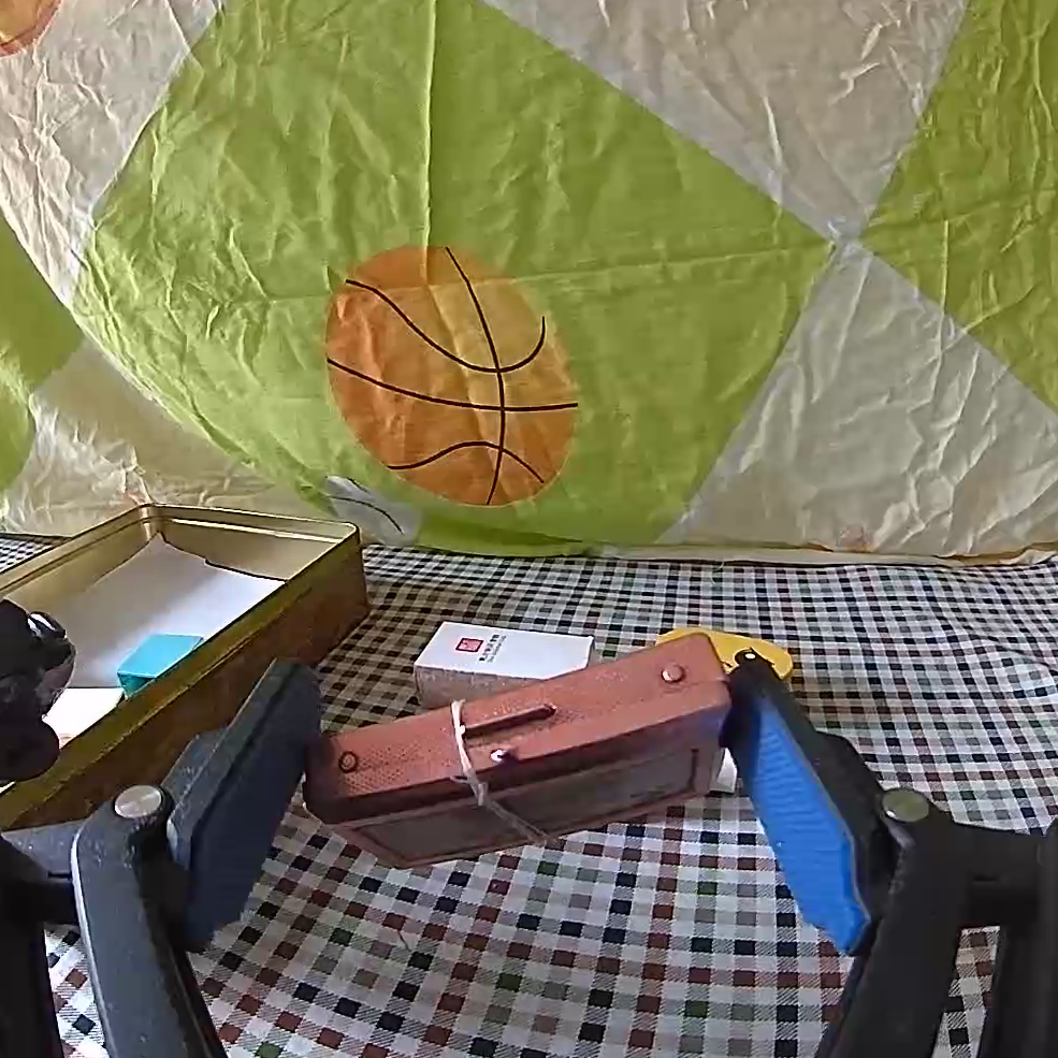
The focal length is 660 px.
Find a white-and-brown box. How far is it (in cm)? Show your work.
Location: (465, 662)
Edge pixels: (413, 672), (560, 633)
Apparent span = sqrt((560 - 413)**2 + (672 - 633)**2) = 152 px
True span ~ 7.1 cm
Distance from the camera = focal length * true span / apparent span = 660 * 7.1 / 152 = 30.8 cm
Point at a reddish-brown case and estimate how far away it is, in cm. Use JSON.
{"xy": [620, 739], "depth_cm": 9.8}
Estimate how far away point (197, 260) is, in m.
0.39
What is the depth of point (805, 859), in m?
0.07
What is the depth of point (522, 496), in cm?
40.9
